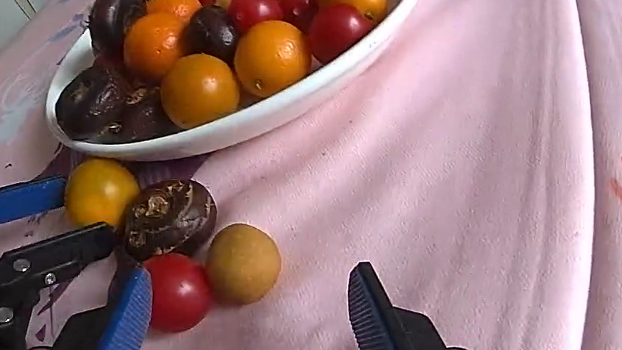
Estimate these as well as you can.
To head to the yellow-orange fruit @ (x=100, y=190), should the tan fruit @ (x=240, y=264) move down or up in the image?

Up

Does the tan fruit @ (x=240, y=264) measure more than 4 cm in width?

No

The yellow-orange fruit @ (x=100, y=190) doesn't move. Which way, right or left, does the tan fruit @ (x=240, y=264) need to travel in the image to reach it?

Left

Image-space vertical direction of the yellow-orange fruit @ (x=100, y=190) relative to the red tomato @ (x=178, y=291): up or down?

Up

Which direction in the image, down or up, should the red tomato @ (x=178, y=291) be moved toward the dark brown fruit @ (x=169, y=215)?

Up

